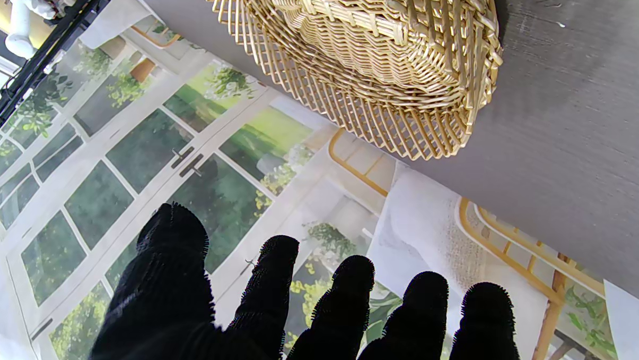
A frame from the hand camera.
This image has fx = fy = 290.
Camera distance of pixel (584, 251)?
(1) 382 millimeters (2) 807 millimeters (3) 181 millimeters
1
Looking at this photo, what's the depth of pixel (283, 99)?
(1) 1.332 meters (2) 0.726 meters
2
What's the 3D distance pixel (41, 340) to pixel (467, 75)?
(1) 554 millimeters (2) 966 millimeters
2
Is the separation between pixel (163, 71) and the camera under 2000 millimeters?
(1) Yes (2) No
1
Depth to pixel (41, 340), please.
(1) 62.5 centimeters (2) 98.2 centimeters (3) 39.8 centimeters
1
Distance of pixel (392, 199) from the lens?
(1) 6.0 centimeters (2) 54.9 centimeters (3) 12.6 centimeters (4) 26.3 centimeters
2
